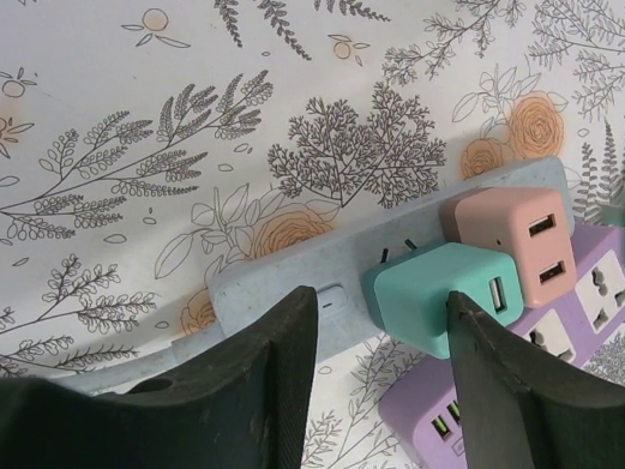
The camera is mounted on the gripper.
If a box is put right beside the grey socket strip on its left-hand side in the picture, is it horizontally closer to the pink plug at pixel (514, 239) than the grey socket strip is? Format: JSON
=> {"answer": "no"}
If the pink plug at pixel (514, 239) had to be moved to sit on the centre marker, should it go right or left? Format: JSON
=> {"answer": "left"}
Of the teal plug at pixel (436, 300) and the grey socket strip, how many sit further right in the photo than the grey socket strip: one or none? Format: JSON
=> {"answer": "one"}
